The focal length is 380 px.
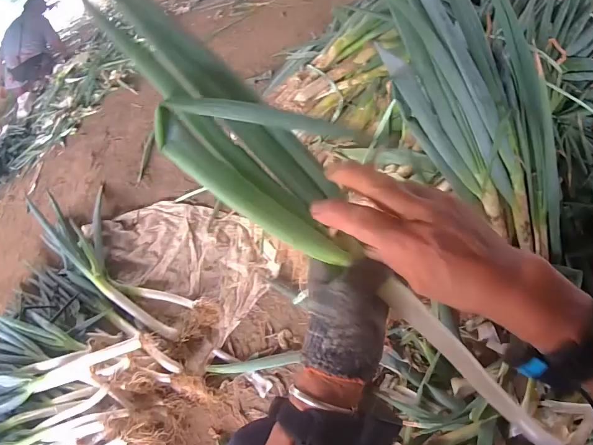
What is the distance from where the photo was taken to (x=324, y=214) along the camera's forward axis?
26.0cm

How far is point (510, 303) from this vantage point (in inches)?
8.47

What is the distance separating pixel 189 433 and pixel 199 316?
0.28 metres

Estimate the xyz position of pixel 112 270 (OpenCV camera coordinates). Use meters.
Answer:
(-0.606, 0.132, 1.133)

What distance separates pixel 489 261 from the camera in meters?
0.22

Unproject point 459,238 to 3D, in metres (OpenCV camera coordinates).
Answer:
(0.105, 0.009, 0.231)

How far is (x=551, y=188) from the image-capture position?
22.15 inches

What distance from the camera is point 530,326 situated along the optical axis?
206mm

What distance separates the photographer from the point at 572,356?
189mm

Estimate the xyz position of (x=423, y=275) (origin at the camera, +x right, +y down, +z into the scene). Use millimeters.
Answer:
(83, 35, 239)

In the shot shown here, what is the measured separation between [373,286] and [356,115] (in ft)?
1.99

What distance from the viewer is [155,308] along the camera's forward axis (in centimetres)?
97.6

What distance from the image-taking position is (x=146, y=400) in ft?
2.61

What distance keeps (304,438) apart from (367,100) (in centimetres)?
74.5

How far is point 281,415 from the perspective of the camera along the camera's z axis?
0.27m

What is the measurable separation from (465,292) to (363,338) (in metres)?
0.09
